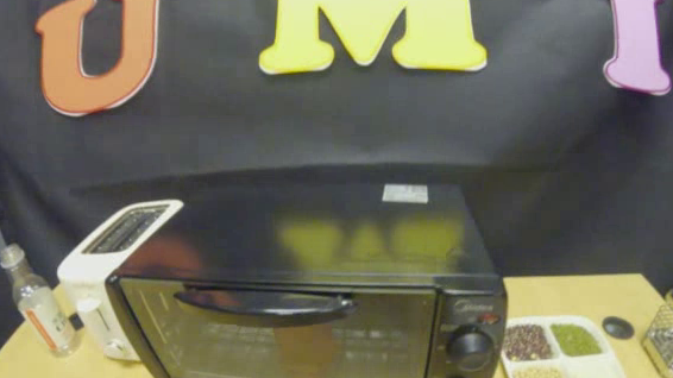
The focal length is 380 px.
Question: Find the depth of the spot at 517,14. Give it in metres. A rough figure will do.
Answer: Around 0.52 metres

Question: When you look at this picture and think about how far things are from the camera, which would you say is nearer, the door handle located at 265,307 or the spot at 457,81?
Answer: The door handle located at 265,307

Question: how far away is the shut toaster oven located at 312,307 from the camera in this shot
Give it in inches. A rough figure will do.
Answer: Around 10 inches

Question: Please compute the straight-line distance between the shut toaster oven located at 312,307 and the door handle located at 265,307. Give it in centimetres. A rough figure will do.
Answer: Around 3 centimetres

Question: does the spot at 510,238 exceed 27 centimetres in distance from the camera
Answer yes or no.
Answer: Yes

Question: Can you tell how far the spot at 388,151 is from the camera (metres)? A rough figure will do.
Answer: Around 0.60 metres

